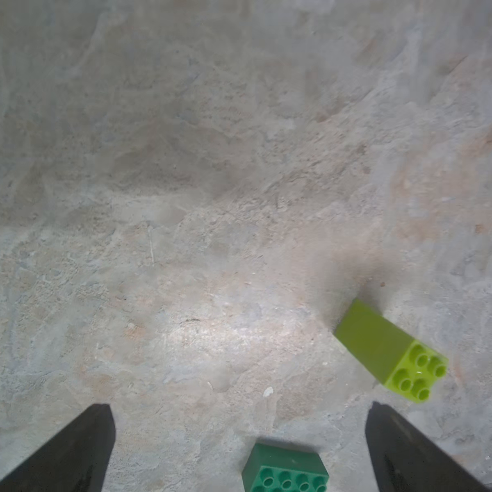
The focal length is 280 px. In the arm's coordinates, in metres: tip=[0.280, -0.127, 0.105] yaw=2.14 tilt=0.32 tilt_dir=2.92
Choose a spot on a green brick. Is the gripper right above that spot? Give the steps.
Green brick: at (401, 361)
Spot straight below the gripper: (210, 306)
Error right in the image ≈ 0.098 m
Error up in the image ≈ -0.018 m
Image right, in the arm's axes = (cos(yaw), sin(yaw)) = (cos(2.14), sin(2.14)) = (-0.539, 0.842)
Image up, in the arm's axes = (-sin(yaw), cos(yaw)) = (-0.842, -0.539)
Move = error right × image right + error up × image up = 0.098 × (-0.539, 0.842) + (-0.018) × (-0.842, -0.539) = (-0.038, 0.092) m
Target = tip + move = (0.280, -0.127) + (-0.038, 0.092) = (0.242, -0.035) m
Distance to move = √((-0.038)² + 0.092²) = 0.100 m
Lined up (within 0.02 m)? 0.100 ≥ 0.02, so no
